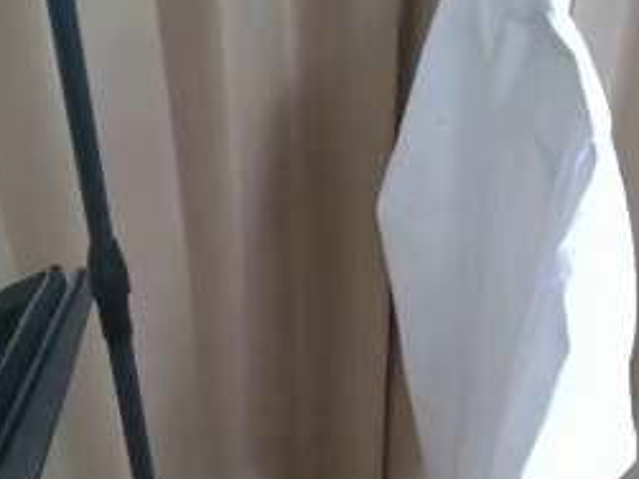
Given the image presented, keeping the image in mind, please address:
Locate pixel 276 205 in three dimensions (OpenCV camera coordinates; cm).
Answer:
(-5.2, -3.9, 98.7)

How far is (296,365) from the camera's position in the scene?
113.0 cm

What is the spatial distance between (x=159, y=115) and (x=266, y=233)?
184 mm

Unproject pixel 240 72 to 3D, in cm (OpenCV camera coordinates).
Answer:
(-8.3, -17.2, 89.5)

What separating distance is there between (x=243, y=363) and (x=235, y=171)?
27.6cm

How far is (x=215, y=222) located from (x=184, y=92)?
0.157m

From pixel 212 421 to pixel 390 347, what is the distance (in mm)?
272

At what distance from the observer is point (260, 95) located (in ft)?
3.004

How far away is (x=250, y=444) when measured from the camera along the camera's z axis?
1.167 m

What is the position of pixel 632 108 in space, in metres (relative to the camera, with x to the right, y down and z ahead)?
(0.372, -0.155, 1.015)

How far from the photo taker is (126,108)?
35.77 inches

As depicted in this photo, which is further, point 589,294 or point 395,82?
point 395,82

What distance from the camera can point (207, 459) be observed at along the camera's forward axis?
1.206 metres

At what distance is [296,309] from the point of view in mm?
1079

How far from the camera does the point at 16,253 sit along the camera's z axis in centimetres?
100.5

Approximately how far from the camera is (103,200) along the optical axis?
654 millimetres

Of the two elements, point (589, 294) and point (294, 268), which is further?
point (294, 268)

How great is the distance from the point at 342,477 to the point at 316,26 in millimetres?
675

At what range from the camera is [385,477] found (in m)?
1.254

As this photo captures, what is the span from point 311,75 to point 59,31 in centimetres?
38.6

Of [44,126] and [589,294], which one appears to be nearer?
[589,294]
